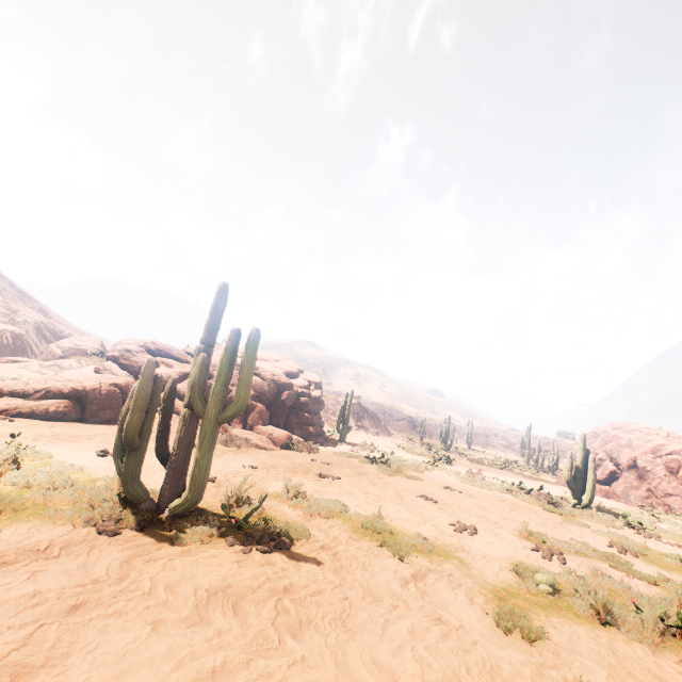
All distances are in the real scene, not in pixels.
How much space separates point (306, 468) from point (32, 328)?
1816 inches

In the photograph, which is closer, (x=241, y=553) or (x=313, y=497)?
(x=241, y=553)

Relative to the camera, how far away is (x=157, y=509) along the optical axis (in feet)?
17.3

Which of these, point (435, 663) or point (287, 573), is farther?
point (287, 573)

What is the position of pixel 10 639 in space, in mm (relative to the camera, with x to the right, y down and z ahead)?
(-2382, 2152, 2455)

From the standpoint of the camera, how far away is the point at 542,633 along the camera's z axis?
3904 millimetres

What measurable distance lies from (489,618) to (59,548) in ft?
16.4

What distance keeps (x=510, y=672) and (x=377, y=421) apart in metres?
35.0

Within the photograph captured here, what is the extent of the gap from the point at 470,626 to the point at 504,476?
19.8m

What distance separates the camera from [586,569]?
659 cm

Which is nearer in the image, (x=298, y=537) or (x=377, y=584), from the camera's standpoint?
(x=377, y=584)

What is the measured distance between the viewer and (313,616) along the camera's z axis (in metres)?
3.47

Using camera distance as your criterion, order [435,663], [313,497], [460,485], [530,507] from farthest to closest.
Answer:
1. [460,485]
2. [530,507]
3. [313,497]
4. [435,663]

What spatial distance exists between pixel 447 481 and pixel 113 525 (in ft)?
41.9

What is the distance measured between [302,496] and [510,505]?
8002mm

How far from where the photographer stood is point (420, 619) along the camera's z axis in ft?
12.4

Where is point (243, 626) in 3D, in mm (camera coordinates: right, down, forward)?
(-896, 2619, 3133)

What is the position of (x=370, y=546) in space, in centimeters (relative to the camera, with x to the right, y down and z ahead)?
(48, 339, 564)

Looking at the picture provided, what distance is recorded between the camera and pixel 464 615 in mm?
4023

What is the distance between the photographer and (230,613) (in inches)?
128

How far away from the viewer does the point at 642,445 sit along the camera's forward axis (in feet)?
66.0

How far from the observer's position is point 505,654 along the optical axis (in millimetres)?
3424

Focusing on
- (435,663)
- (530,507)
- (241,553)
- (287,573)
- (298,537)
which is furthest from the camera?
(530,507)
